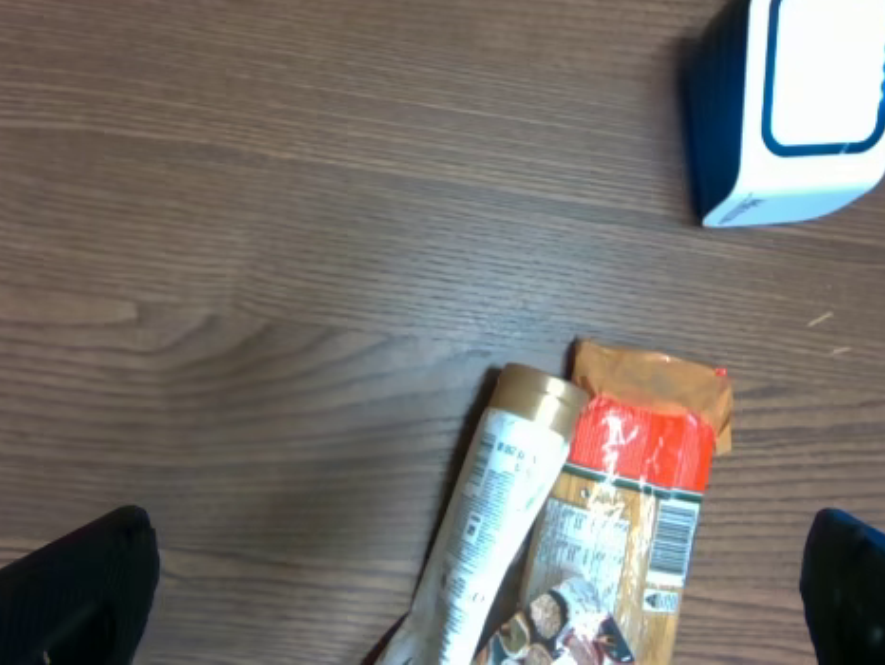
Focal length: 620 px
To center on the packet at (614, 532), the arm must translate right.
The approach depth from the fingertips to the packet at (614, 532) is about 16.6 centimetres.
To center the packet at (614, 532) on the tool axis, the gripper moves 7.3 centimetres right and 16.3 centimetres down.
